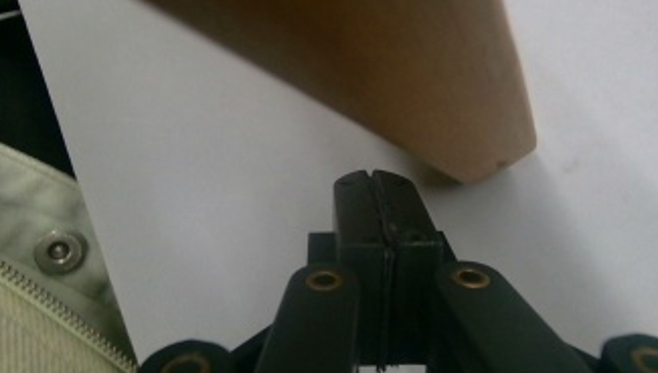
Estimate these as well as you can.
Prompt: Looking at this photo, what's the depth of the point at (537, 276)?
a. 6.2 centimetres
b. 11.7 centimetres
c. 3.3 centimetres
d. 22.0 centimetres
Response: b

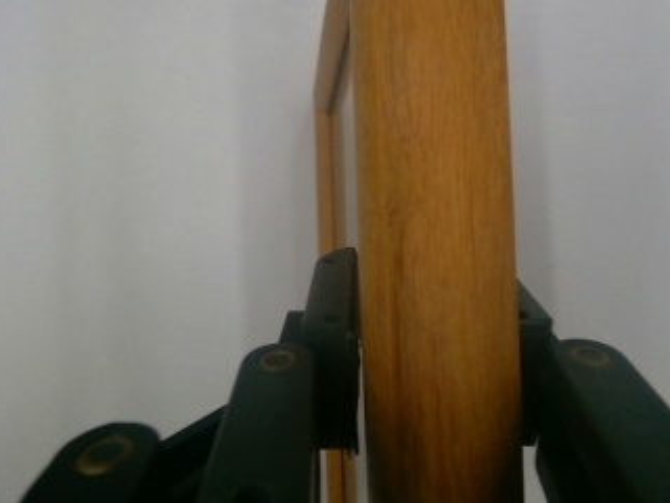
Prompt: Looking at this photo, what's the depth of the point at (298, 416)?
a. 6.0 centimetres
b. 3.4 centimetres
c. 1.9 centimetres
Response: a

